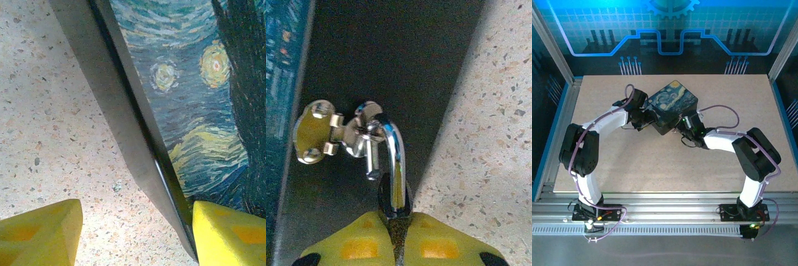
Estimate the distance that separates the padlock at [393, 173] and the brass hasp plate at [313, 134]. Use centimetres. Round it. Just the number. 3
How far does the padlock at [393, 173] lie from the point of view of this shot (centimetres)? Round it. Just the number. 8
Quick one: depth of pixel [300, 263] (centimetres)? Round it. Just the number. 6
